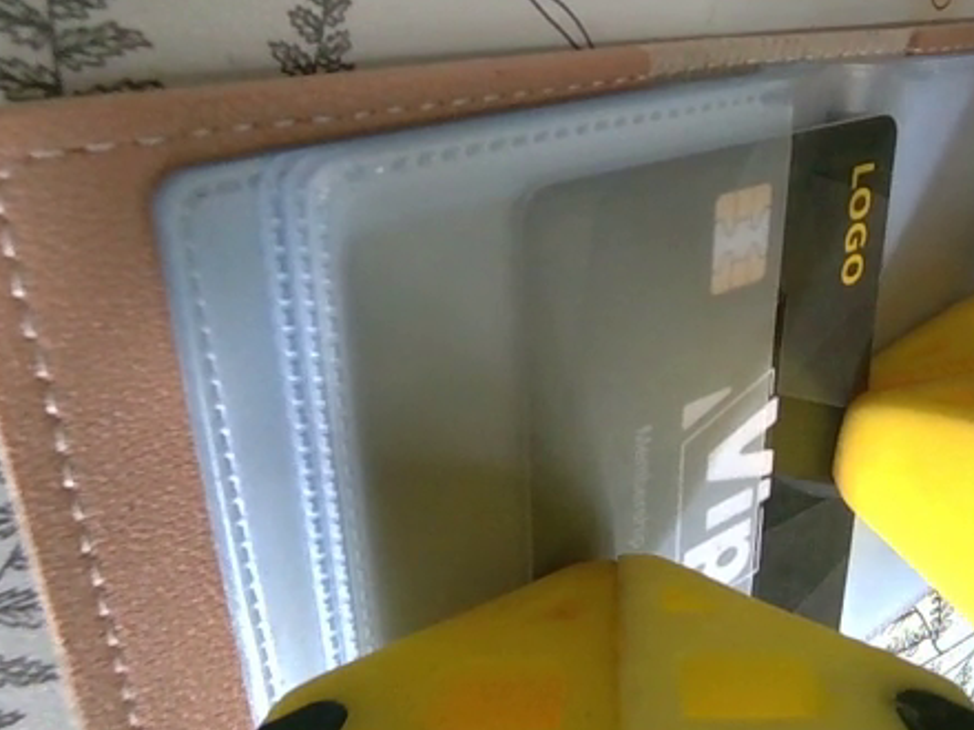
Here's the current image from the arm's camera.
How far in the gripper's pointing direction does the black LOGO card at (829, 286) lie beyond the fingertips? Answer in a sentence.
Depth-wise, along the approach, the black LOGO card at (829, 286) lies in front of the fingers by 2.7 cm.
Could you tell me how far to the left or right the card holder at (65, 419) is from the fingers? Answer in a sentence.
Lining my fingers up with the card holder at (65, 419) takes a sideways move of 4.2 cm to the left.
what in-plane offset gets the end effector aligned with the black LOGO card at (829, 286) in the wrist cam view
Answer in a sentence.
The end effector points straight at the black LOGO card at (829, 286) after shifting 2.6 cm to the right and 2.5 cm up.
